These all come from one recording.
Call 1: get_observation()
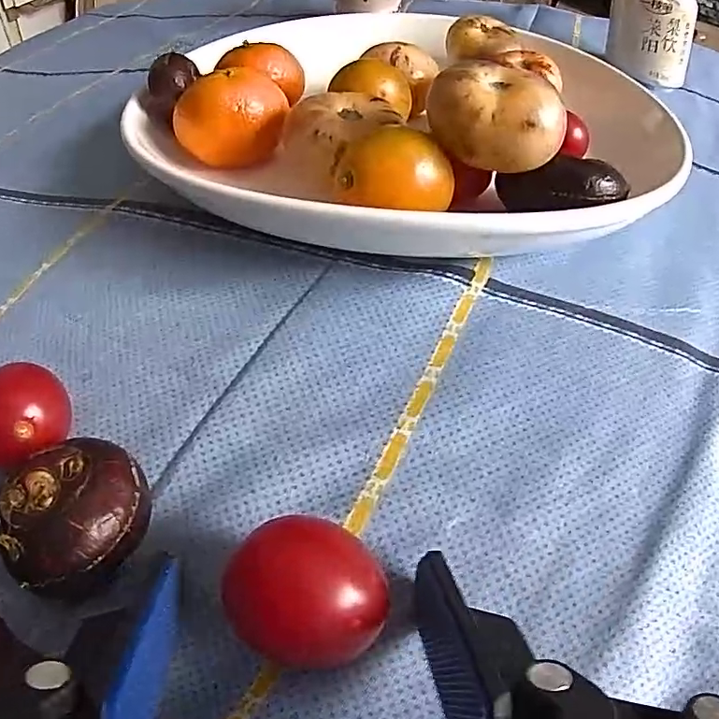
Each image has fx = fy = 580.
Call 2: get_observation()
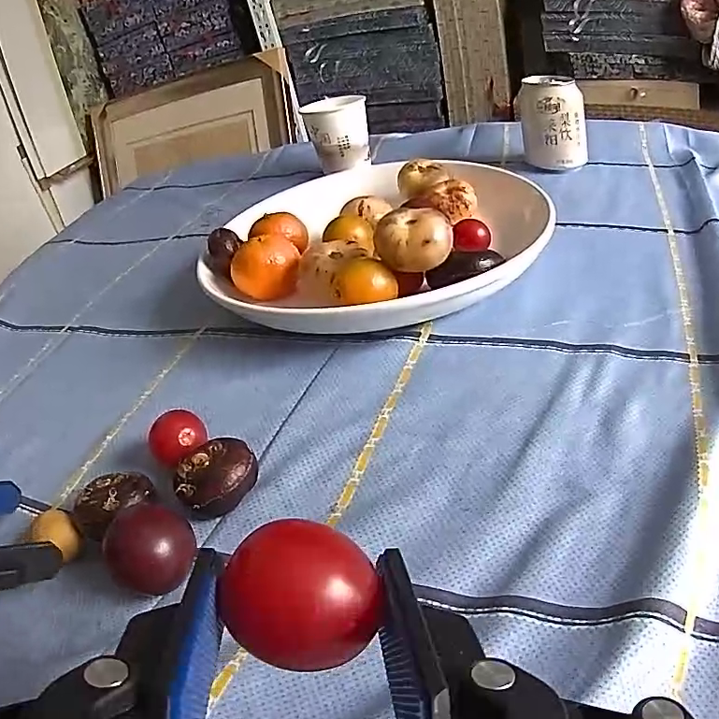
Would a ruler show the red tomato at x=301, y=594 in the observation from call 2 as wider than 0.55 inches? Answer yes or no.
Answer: Yes.
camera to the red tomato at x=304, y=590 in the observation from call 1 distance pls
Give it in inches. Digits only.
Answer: 4.0
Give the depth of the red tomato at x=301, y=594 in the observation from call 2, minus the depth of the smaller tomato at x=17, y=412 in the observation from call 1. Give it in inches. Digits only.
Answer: -1.2
